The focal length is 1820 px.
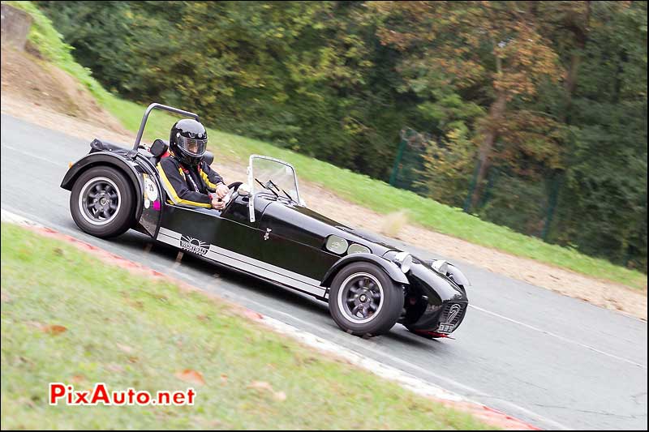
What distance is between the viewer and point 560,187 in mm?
58594

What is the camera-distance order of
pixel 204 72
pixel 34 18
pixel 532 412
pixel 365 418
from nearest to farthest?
pixel 365 418 → pixel 532 412 → pixel 34 18 → pixel 204 72

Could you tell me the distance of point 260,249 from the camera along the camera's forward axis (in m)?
17.5

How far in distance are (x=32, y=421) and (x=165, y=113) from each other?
17698mm

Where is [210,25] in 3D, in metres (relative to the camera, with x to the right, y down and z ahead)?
(-4.01, -6.70, 63.87)

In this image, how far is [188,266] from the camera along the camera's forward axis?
1877cm

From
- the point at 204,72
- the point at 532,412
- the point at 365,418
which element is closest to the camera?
the point at 365,418

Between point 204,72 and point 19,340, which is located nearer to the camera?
point 19,340

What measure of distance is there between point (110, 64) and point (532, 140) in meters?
15.5

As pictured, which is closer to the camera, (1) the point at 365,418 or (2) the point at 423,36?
(1) the point at 365,418

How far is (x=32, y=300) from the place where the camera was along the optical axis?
36.2ft

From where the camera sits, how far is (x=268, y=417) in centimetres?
1001

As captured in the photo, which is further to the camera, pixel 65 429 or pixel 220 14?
pixel 220 14

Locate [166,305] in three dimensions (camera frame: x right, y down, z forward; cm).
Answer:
(-115, 65, 1328)

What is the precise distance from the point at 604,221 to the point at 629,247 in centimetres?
121

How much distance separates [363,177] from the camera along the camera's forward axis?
178 ft

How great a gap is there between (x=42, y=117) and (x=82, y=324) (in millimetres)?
30262

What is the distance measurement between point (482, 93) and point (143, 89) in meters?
12.0

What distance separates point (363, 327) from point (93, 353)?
625 centimetres

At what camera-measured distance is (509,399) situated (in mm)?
15305

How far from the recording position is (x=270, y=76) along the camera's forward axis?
214 ft

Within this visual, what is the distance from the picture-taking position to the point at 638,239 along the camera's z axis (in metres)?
58.8

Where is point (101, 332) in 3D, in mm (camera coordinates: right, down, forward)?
(-1336, 701, 10898)
